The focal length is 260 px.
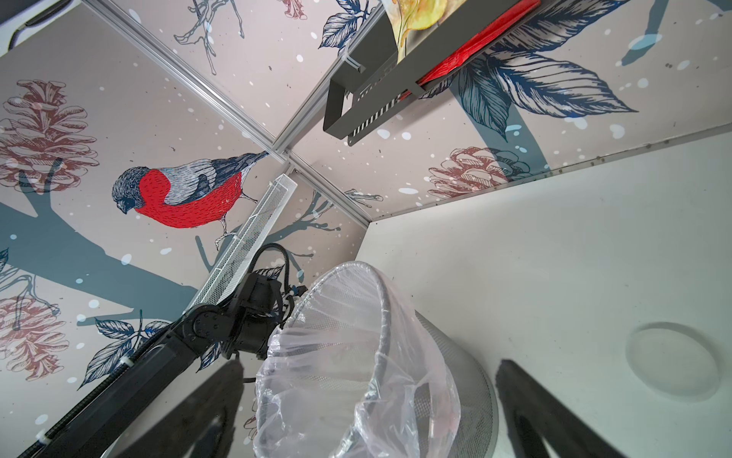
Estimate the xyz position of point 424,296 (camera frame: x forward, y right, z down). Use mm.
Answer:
(594, 132, 152)

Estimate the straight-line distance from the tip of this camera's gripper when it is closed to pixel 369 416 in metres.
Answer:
0.152

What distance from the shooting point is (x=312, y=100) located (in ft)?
1.935

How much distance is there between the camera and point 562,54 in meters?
0.395

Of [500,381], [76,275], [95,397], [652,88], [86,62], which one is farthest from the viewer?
[86,62]

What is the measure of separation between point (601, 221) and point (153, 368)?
711 millimetres

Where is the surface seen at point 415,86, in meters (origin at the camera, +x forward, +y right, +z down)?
(0.348, 0.066, -0.176)

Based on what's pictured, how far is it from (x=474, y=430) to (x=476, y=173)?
501mm

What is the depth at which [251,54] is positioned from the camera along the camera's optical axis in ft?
2.031

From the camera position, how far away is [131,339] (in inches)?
23.94

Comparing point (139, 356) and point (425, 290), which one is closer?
point (139, 356)

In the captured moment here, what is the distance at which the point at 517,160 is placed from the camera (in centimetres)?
56.6

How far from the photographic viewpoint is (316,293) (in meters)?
0.411

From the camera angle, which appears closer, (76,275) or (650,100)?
(650,100)

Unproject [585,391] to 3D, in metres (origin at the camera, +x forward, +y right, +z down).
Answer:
(0.320, 0.273, 0.193)

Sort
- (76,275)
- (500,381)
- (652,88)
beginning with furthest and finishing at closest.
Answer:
(76,275) > (652,88) > (500,381)

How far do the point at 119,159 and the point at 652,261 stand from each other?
1.052 meters

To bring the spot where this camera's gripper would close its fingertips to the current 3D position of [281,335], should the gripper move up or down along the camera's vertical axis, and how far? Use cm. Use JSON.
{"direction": "down", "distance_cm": 10.5}

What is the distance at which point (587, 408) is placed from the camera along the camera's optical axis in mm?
311

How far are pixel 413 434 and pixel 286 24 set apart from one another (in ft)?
2.193

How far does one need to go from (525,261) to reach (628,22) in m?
0.341

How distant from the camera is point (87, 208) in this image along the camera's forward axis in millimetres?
592

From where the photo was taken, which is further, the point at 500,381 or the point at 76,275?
the point at 76,275

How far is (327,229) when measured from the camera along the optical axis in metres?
0.954

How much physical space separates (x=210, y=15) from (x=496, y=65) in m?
0.618

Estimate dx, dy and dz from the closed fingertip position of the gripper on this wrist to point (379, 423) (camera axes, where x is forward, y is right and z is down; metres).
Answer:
(0.116, 0.009, 0.101)

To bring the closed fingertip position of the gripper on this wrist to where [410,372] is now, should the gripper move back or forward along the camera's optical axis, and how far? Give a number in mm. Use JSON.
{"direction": "forward", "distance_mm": 143}
